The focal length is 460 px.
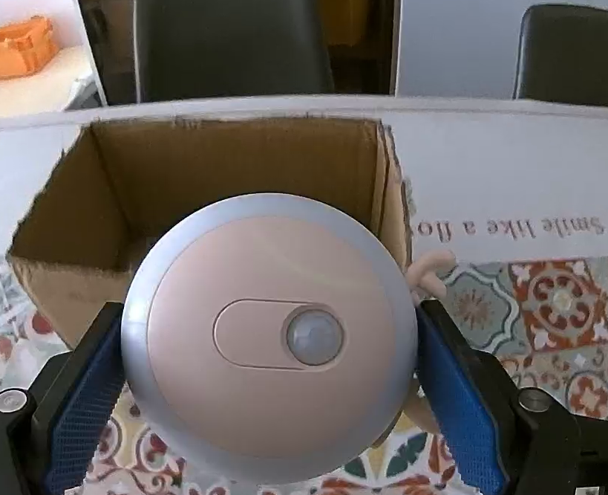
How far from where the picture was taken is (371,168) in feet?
1.118

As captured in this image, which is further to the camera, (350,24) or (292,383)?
(350,24)

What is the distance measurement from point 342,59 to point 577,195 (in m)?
0.900

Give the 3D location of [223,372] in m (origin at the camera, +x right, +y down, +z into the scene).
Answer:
(-0.017, 0.027, 0.094)

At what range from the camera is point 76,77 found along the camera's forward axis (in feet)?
4.042

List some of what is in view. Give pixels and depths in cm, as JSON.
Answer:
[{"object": "pink disc", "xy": [269, 340], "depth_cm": 9.5}, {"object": "box", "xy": [86, 296], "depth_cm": 24.4}]

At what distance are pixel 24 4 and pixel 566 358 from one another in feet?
6.041

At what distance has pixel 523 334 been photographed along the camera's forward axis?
1.190 feet

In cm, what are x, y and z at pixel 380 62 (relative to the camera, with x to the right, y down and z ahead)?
(22.0, -50.8, 119.2)

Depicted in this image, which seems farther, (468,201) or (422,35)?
(422,35)

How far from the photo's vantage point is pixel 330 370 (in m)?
0.095

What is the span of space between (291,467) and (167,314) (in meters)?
0.045

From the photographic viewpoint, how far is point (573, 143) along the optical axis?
53.8 cm

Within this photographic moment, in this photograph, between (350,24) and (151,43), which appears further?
(350,24)

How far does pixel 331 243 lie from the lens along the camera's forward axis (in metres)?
0.103

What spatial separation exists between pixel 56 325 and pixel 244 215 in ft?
0.799

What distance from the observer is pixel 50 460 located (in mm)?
65

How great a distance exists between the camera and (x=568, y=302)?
38.0 cm
